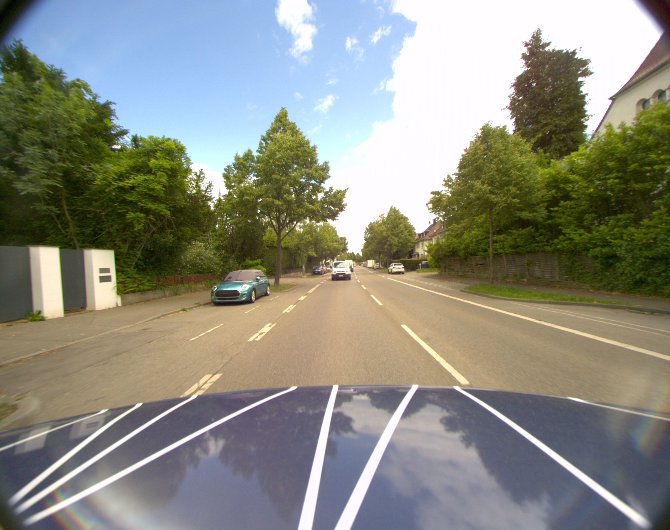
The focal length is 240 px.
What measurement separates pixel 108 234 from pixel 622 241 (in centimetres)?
1913

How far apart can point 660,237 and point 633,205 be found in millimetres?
2071

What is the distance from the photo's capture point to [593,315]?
22.8ft

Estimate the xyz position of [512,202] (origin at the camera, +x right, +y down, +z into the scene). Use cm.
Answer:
(724, -268, 967)

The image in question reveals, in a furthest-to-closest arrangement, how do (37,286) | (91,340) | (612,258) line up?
(612,258) → (37,286) → (91,340)

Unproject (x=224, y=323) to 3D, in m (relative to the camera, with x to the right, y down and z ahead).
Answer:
(-3.40, 1.68, 7.14)

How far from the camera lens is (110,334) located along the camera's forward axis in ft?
20.3

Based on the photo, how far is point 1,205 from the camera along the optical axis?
813 centimetres

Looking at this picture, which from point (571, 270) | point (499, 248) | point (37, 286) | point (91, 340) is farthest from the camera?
point (499, 248)

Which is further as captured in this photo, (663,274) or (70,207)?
(70,207)

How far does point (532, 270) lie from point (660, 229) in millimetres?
5653

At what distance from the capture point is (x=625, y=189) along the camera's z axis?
9.44m

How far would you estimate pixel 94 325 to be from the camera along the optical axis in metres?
6.74

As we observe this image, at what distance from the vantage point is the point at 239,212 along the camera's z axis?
19337 mm

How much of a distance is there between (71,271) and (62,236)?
245 cm

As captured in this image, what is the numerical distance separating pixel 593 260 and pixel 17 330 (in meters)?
19.0

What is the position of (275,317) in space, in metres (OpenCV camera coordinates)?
(-2.02, 1.65, 7.80)

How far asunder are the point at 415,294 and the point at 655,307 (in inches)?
297

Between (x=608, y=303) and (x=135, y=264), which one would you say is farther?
(x=135, y=264)

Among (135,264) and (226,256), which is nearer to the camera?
(135,264)

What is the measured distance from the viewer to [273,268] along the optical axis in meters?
29.1

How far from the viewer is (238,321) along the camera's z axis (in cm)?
736

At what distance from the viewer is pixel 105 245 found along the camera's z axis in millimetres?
9290
